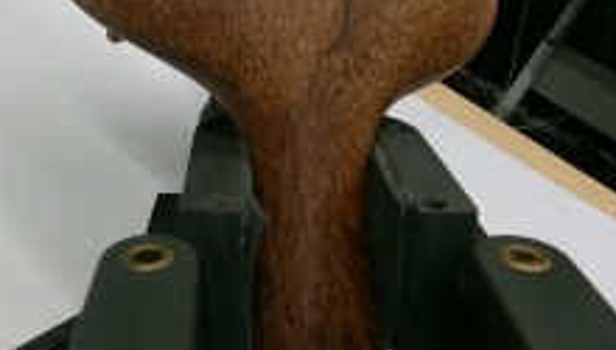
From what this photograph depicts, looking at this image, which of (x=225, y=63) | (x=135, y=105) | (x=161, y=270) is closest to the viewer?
(x=161, y=270)

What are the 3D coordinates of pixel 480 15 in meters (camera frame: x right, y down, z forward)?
(0.027, -0.025, 0.095)

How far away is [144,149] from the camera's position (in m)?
0.312

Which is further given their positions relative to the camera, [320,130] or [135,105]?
[135,105]

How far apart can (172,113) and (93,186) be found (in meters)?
0.081

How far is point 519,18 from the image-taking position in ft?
6.105

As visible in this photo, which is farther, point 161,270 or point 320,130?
point 320,130

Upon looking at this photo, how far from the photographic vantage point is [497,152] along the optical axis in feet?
1.504

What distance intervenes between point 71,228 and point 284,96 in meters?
0.198

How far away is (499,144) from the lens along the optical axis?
508mm

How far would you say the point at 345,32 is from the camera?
8.9cm

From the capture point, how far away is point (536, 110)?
6.823 ft

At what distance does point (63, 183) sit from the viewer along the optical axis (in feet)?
0.894

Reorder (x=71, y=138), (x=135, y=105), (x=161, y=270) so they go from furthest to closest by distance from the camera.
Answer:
(x=135, y=105) > (x=71, y=138) > (x=161, y=270)

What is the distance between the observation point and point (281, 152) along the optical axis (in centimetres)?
8.7

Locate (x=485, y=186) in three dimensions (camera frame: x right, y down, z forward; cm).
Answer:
(11.6, 0.6, 41.6)

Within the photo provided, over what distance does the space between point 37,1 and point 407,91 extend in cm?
35.8

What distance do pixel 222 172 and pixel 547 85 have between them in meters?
1.782

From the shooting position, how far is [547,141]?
2.082 meters

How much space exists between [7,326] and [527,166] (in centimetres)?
37.0

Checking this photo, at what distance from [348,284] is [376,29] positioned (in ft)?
0.121

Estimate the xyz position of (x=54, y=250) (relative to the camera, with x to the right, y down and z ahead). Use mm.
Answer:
(-105, 31, 245)

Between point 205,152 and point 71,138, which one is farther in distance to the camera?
point 71,138
